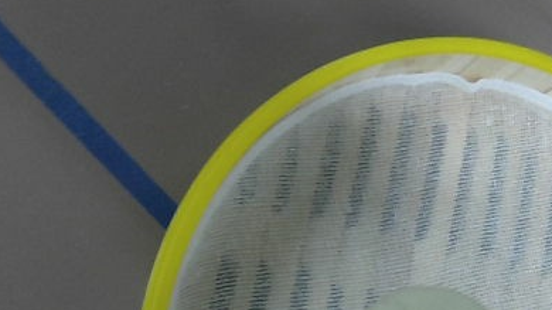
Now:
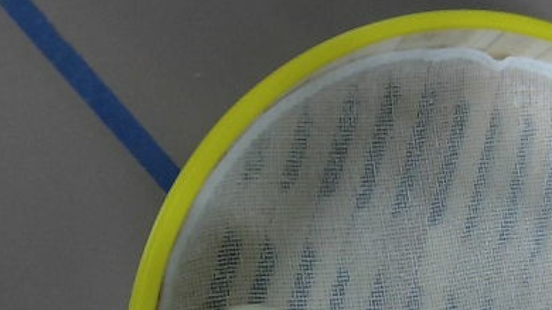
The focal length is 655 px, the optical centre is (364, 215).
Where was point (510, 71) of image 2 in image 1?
[482, 92]
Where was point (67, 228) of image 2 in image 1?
[63, 261]
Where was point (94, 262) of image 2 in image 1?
[91, 293]
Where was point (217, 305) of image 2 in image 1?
out of view
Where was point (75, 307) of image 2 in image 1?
out of view
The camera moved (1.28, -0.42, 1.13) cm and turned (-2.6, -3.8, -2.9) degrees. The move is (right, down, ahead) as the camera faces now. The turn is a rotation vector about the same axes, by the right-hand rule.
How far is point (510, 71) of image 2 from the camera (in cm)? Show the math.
In image 1: (482, 92)
Lens distortion: small
Without the rotation = (482, 92) rotated by (2.6, 3.8, 2.9) degrees = (536, 66)
Shift in x = 536 − 510 = 26 px
Pixels from centre = 536 − 364 = 172 px
Depth = (focal length × move right − pixels from centre × move ahead) ÷ shift = (655 × 1.28 − 172 × 1.13) ÷ 26 = (838.4 − 194.36) ÷ 26 = 644.04 ÷ 26 = 24.8 cm
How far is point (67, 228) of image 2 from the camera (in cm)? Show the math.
In image 1: (63, 261)
Lens distortion: small
Without the rotation = (63, 261) rotated by (2.6, 3.8, 2.9) degrees = (113, 217)
Shift in x = 113 − 67 = 46 px
Pixels from centre = 113 − 364 = -251 px
Depth = (focal length × move right − pixels from centre × move ahead) ÷ shift = (655 × 1.28 − (-251) × 1.13) ÷ 46 = (838.4 − (-283.63)) ÷ 46 = 1122.03 ÷ 46 = 24.4 cm
